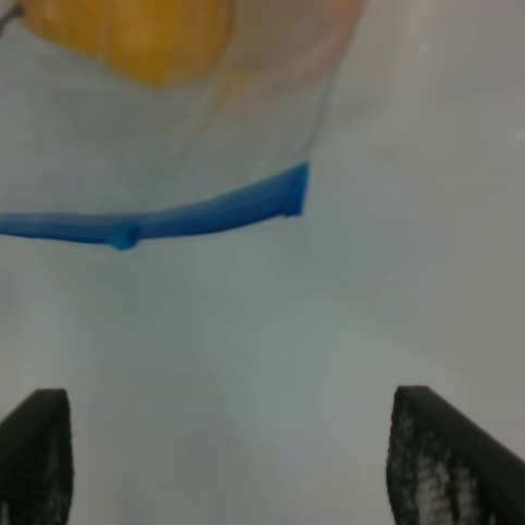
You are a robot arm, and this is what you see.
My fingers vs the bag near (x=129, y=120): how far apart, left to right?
Left: 4 centimeters.
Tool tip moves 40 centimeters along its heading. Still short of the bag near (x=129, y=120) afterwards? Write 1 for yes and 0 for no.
0
